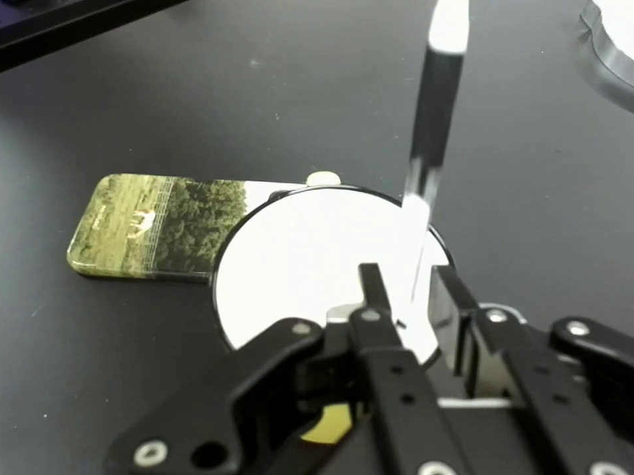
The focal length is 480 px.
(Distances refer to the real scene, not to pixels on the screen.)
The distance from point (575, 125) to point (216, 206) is 10.8 inches.
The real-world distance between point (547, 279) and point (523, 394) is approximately 8.6 inches.
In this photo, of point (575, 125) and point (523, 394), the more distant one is point (575, 125).
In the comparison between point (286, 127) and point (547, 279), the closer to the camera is point (547, 279).
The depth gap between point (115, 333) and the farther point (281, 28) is 6.8 inches.
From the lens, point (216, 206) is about 11.8 inches away.
